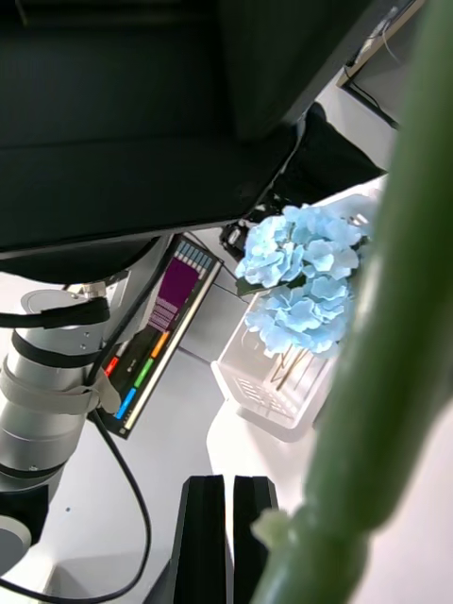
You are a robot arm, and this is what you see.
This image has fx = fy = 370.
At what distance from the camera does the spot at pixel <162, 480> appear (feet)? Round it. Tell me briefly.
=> 8ft.
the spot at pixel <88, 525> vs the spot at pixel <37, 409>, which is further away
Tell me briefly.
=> It would be the spot at pixel <88, 525>.
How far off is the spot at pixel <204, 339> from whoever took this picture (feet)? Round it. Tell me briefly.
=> It's about 7ft away.
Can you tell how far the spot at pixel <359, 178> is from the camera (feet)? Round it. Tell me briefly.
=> Roughly 4ft from the viewpoint.
